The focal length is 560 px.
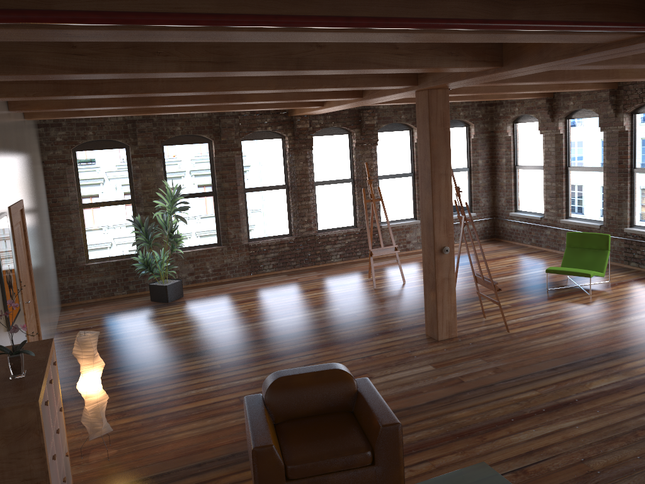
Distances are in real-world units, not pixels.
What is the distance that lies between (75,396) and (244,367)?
72.4 inches

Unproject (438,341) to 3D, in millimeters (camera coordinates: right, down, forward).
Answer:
(1440, 1558, 6954)

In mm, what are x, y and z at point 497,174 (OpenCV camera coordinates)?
(4021, -950, 12835)

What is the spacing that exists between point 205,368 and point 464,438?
3198mm

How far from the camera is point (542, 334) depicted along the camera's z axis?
6952 mm

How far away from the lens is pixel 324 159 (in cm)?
1153

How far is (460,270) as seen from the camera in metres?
10.5

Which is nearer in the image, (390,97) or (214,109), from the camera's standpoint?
(390,97)

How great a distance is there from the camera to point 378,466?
3.93 metres

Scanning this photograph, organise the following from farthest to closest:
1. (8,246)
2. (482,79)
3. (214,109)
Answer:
(214,109), (482,79), (8,246)

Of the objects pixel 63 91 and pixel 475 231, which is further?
pixel 475 231

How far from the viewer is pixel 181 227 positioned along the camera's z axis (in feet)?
34.7

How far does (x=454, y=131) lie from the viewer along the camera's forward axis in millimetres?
12651

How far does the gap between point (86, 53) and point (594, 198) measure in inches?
377

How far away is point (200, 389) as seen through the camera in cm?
601

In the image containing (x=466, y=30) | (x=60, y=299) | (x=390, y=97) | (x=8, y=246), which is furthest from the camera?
(x=60, y=299)

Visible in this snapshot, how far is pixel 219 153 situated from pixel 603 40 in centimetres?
771

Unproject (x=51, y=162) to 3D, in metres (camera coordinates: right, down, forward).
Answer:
(-4.59, -0.90, 9.45)

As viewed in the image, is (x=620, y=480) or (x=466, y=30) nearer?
(x=466, y=30)

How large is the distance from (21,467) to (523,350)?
525 centimetres

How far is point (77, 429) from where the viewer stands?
531 centimetres

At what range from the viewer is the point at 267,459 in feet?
12.3

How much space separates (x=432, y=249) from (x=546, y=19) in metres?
3.76
